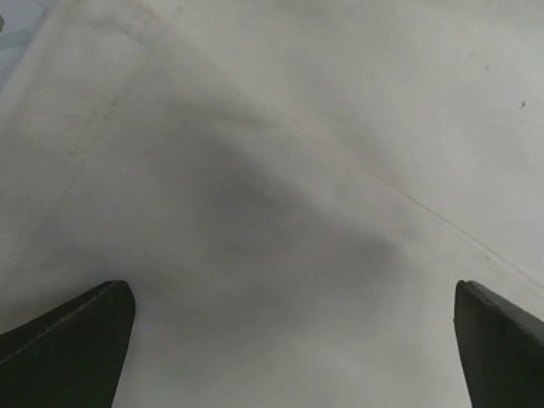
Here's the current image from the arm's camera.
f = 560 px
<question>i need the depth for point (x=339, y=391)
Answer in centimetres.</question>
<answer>approx. 18.1cm</answer>
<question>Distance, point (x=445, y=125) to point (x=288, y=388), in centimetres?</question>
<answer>approx. 9.6cm</answer>
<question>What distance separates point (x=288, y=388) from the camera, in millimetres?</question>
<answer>approx. 176mm</answer>
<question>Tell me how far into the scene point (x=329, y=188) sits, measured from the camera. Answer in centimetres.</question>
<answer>approx. 16.4cm</answer>
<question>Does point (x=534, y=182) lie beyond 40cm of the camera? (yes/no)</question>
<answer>no</answer>
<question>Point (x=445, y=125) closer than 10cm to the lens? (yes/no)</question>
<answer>no</answer>
